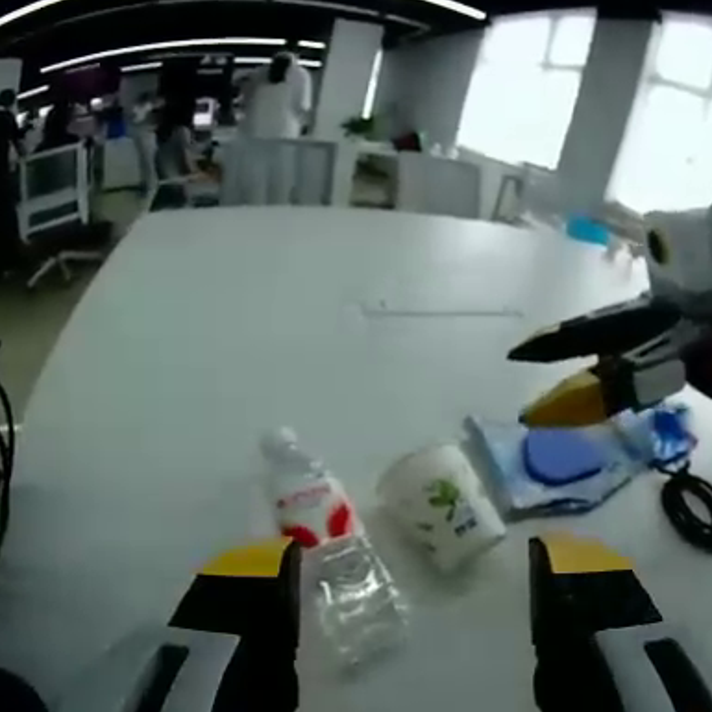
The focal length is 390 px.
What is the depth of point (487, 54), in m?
3.16
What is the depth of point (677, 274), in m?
0.19
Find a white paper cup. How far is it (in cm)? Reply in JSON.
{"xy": [429, 489], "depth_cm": 25.4}
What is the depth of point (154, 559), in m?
0.22
